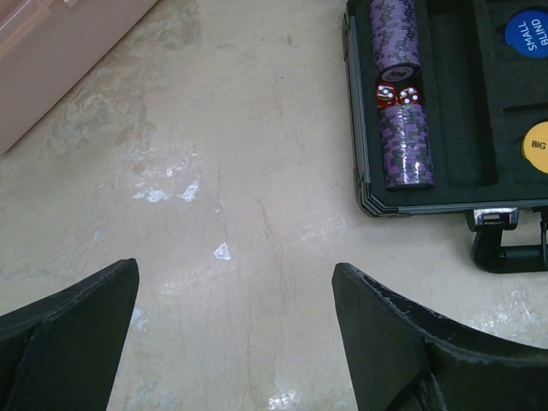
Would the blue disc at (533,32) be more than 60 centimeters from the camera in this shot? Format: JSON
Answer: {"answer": false}
